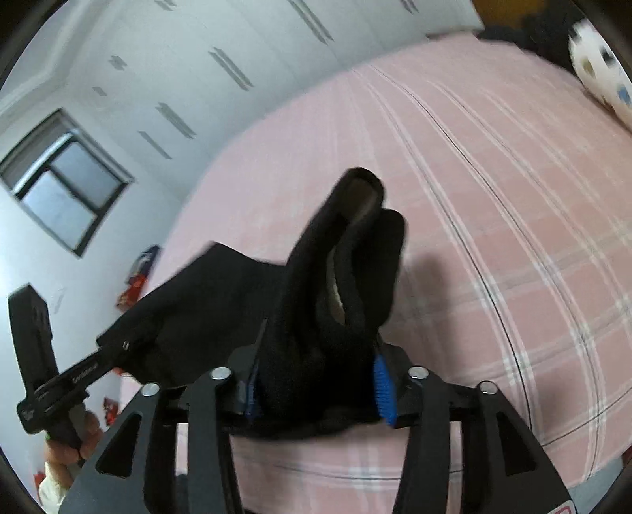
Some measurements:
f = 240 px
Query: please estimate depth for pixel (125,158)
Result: Depth: 1.9 m.
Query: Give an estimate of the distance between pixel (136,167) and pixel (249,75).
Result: Around 1.6 m, point to point.
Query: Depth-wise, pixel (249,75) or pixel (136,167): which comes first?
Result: Pixel (249,75) is the nearer one.
